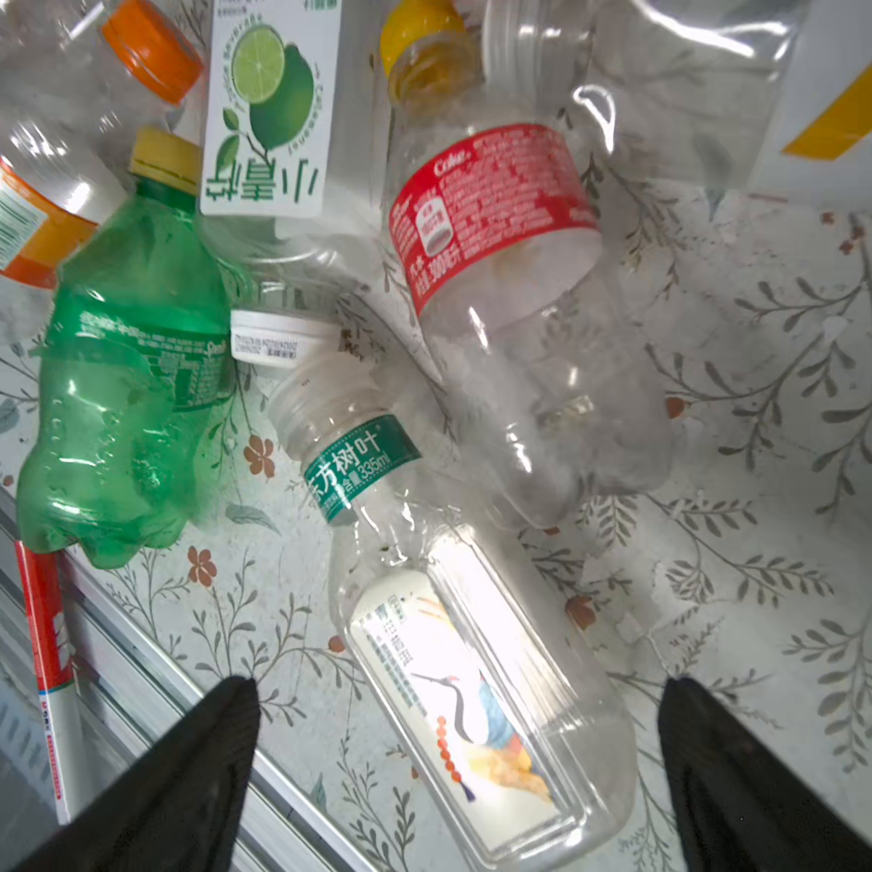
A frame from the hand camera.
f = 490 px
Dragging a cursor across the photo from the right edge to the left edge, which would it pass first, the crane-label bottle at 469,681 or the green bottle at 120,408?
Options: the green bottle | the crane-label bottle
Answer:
the crane-label bottle
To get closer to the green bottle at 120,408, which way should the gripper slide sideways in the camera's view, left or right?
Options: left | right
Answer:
left
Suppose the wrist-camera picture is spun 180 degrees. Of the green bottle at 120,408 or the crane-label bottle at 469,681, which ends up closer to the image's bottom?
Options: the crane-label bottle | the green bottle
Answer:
the green bottle
